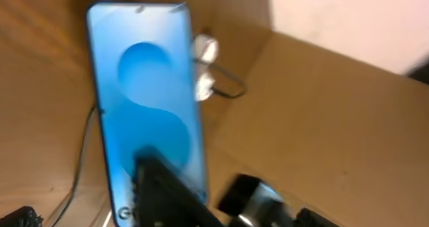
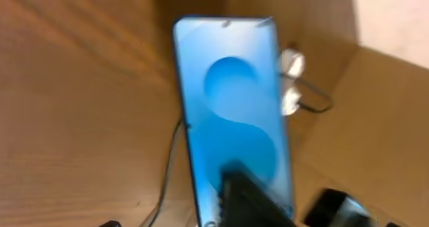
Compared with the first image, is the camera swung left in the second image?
yes

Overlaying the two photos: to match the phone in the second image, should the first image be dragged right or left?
right

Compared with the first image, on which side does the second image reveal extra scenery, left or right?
left

